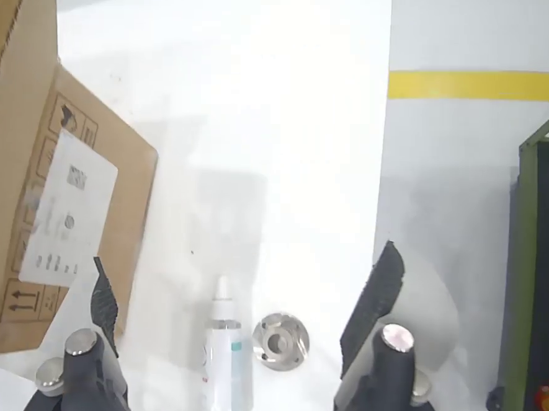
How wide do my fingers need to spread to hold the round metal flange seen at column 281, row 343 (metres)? 0.050m.
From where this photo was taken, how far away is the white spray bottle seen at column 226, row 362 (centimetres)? 27.5cm.
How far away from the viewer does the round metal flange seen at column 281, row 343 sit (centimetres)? 28.0cm.
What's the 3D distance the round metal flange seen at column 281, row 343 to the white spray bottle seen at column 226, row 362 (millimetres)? 55mm.
